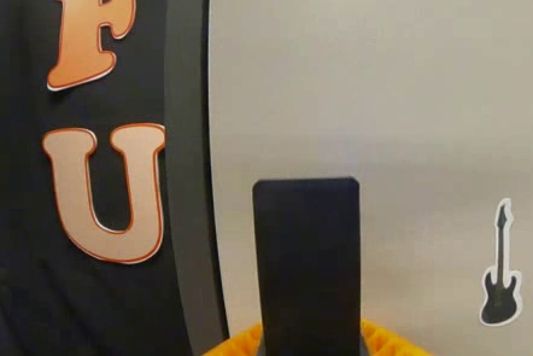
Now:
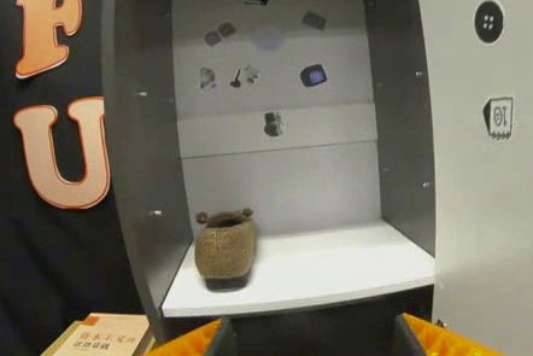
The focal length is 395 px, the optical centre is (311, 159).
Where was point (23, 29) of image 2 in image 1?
[60, 29]
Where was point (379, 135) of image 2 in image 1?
hidden
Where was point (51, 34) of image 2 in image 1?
[94, 36]
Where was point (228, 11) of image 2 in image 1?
hidden
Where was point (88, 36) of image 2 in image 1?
[143, 43]
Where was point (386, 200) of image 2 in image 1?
hidden
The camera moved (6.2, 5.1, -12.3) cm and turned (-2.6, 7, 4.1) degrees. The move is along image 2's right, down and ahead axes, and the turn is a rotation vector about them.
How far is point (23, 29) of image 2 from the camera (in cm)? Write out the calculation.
In image 1: (60, 29)
Lens distortion: too large to triangulate
Depth by eye ≈ 75.7 cm
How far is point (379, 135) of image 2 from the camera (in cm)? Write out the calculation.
In image 1: hidden, so can't triangulate
Depth by eye ≈ 66.2 cm
